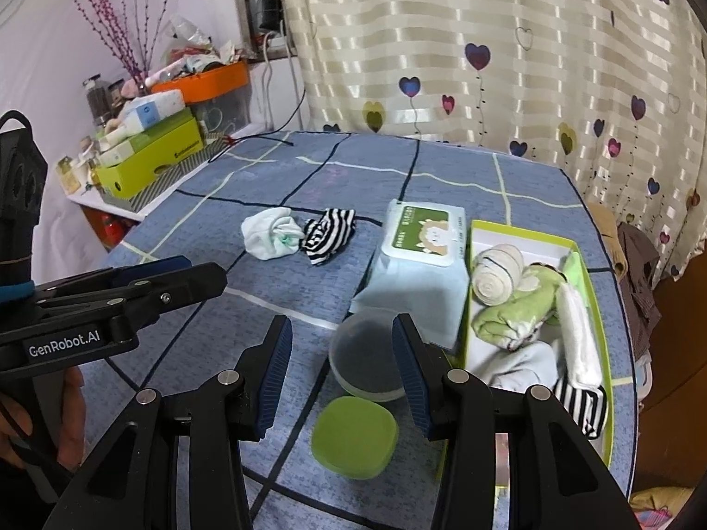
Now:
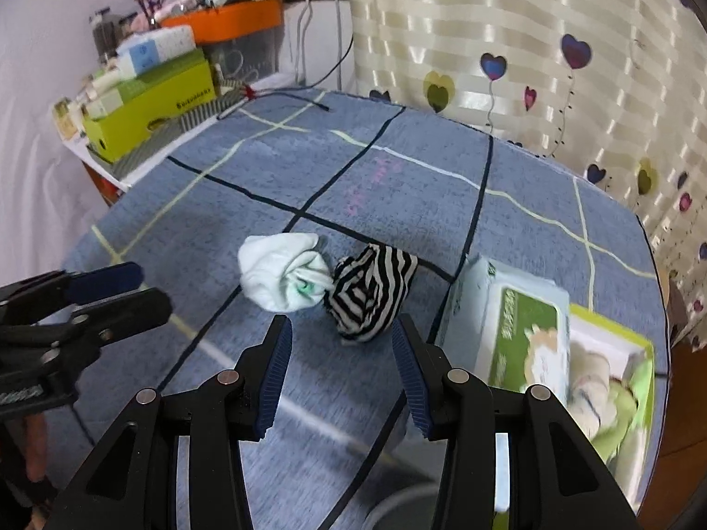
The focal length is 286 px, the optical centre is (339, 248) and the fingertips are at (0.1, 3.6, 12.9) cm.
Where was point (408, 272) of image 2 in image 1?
[349, 217]
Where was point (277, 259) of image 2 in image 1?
[266, 220]
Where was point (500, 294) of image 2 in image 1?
[409, 215]
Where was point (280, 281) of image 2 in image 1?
[269, 234]
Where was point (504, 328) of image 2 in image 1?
[410, 233]
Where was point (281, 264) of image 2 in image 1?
[269, 222]
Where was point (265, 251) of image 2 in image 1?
[258, 219]
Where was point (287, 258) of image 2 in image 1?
[273, 219]
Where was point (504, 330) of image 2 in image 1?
[409, 234]
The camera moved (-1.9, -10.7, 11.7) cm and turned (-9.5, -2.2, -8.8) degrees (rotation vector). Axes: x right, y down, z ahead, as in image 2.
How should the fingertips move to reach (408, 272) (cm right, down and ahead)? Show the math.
In image 1: (349, 217)
Lens distortion: small
Corrected for the turn = (349, 217) rotated by (9.5, 2.2, 8.8) degrees = (369, 171)
Parallax in y = 171 - 272 = -101 px
Pixels from centre = 171 - 248 = -77 px
Depth = (focal length * move down - pixels from centre * move ahead) / parallax = (286 * (-10.7) - (-77) * 11.7) / (-101) = (-3060.2 - (-900.9)) / (-101) = -2159.3 / (-101) = 21.4 cm
Right of the camera = (x - centre x) * depth / focal length = (408 - 339) * 21.4 / 286 = 5.2 cm
Down from the camera = (y - centre y) * depth / focal length = (272 - 248) * 21.4 / 286 = 1.8 cm
Offset = (right, down, depth) - fingertips = (5.2, 1.8, 21.4) - (0.1, 3.6, 12.9) = (5.1, -1.8, 8.5) cm
Would closing now pinch that exact spot? no
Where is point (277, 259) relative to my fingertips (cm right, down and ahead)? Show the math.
In image 1: (266, 220)
Lens distortion: small
Corrected for the turn = (266, 220) rotated by (9.5, 2.2, 8.8) degrees = (284, 161)
Parallax in y = 161 - 259 = -98 px
Pixels from centre = 161 - 248 = -87 px
Depth = (focal length * move down - pixels from centre * move ahead) / parallax = (286 * (-10.7) - (-87) * 11.7) / (-98) = (-3060.2 - (-1017.9)) / (-98) = -2042.3 / (-98) = 20.8 cm
Right of the camera: about -4.7 cm
Down from the camera: about 0.8 cm
Offset = (right, down, depth) - fingertips = (-4.7, 0.8, 20.8) - (0.1, 3.6, 12.9) = (-4.8, -2.8, 7.9) cm
Would closing now pinch that exact spot? no
